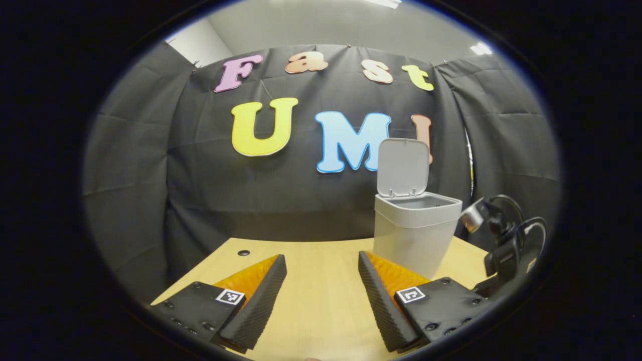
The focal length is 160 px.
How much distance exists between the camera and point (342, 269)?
1.659 ft

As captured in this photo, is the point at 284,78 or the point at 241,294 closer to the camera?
the point at 241,294

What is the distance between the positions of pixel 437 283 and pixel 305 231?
0.755 meters

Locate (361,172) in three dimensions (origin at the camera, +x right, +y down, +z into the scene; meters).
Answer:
(0.196, -0.078, 0.750)

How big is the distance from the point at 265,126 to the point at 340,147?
0.381 metres

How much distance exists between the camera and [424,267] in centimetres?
31.9

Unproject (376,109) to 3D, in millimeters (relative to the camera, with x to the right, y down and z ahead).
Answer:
(297, -463, 720)

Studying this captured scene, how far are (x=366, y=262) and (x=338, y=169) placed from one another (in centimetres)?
64.0

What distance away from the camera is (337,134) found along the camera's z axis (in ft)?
2.344

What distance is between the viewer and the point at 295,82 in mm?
676

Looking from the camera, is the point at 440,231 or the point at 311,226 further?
the point at 311,226

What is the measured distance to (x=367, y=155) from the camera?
2.430 feet

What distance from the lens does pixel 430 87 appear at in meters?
0.667

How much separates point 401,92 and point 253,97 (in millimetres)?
826

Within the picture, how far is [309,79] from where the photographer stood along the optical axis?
679mm

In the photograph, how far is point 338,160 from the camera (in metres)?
0.729

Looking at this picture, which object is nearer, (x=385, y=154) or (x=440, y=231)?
(x=440, y=231)

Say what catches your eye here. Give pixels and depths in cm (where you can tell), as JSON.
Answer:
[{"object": "silvery can", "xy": [471, 220]}, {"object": "grey desktop bin", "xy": [416, 235], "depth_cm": 30.2}]
